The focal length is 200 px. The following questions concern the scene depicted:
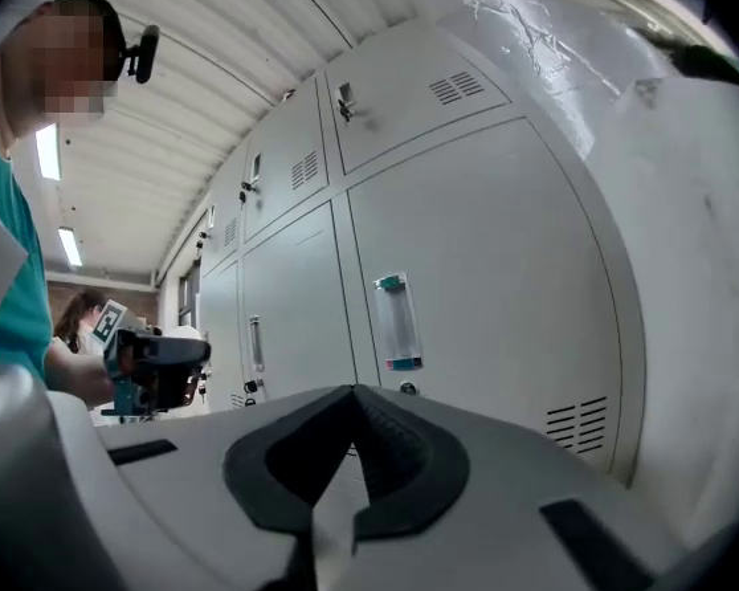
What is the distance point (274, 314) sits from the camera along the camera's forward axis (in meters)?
0.334

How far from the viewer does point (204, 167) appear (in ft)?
4.704

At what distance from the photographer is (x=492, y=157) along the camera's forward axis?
18.3 cm

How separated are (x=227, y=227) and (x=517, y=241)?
2.137 ft

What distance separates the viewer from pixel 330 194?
0.293 m

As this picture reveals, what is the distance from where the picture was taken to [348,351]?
0.256 meters

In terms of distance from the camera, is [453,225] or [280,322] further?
[280,322]

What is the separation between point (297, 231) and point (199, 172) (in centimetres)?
232.2

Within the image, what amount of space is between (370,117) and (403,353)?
0.369m

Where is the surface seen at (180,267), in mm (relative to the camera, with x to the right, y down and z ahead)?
(-3331, -488, 2666)

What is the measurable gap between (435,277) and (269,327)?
0.295m

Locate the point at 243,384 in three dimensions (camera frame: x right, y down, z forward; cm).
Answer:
(-27.7, 20.2, 37.5)

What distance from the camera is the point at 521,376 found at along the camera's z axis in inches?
6.43

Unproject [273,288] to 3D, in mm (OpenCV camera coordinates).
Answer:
(-175, -13, 341)

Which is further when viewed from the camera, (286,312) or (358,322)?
(286,312)

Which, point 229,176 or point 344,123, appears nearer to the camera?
point 344,123

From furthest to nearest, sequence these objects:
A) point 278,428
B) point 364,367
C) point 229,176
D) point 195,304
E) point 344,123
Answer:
point 195,304, point 229,176, point 344,123, point 364,367, point 278,428

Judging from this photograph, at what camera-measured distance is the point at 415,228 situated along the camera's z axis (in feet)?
0.738

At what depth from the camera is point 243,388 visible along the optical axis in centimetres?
37.5

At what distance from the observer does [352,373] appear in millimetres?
251

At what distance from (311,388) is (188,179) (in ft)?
8.562

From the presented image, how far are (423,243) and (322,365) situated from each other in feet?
0.695

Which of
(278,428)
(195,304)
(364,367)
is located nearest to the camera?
(278,428)
